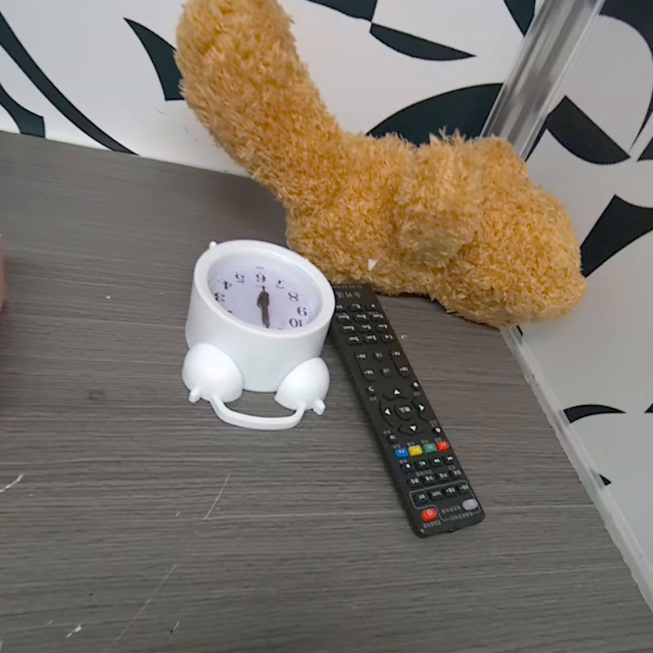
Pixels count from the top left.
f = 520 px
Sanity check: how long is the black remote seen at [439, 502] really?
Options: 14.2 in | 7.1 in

7.1 in

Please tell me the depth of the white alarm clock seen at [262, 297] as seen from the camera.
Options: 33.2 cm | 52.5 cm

33.2 cm

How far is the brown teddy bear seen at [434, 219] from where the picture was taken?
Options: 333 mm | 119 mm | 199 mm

333 mm

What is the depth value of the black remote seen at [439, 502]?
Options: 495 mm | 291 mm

291 mm

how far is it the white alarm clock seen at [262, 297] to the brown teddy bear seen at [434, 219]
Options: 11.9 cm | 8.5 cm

11.9 cm

